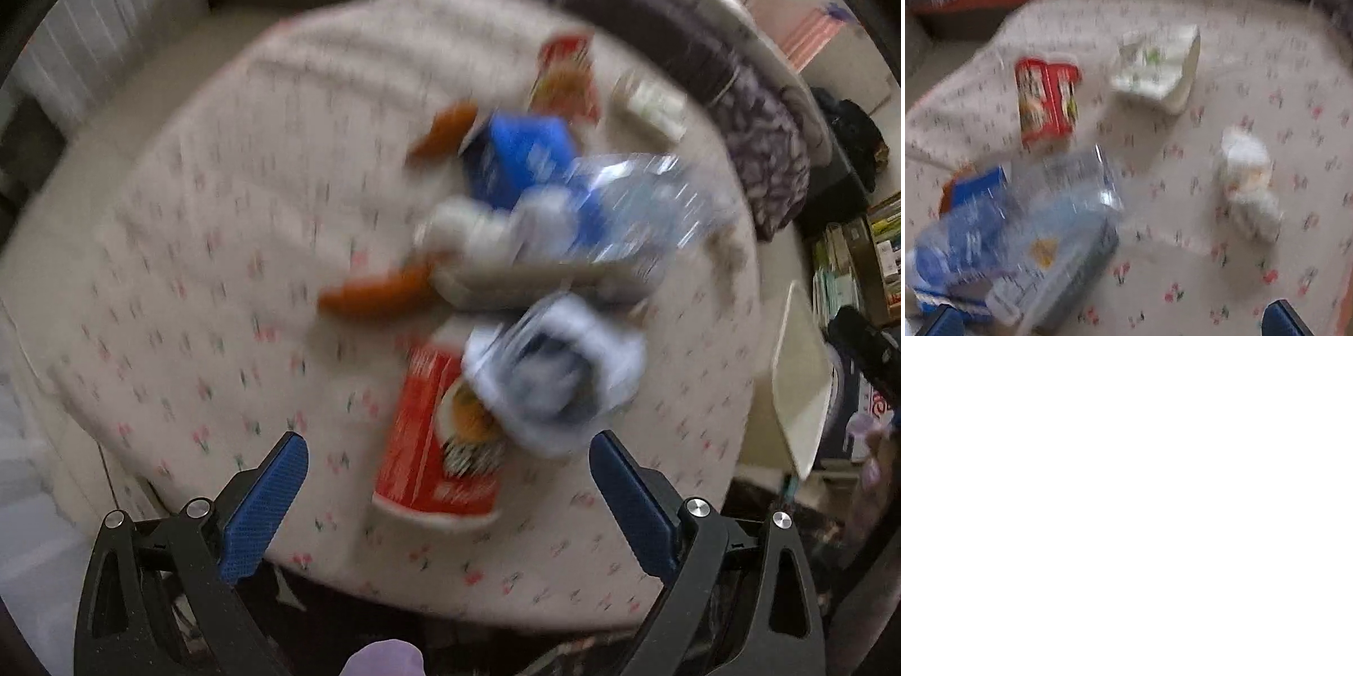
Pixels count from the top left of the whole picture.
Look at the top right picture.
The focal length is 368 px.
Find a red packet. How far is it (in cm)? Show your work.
Pixel: (1045, 100)
Edges: (1018, 103), (1076, 103)
Apparent size = 1076 - 1018 = 58 px
Physical size ≈ 5.6 cm
Distance = focal length × physical size / apparent size = 368 × 5.6 / 58 = 35.5 cm
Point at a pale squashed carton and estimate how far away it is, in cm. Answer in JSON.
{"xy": [1159, 64], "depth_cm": 32.1}
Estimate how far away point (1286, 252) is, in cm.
23.5
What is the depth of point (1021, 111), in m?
0.33
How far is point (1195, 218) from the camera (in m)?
0.27
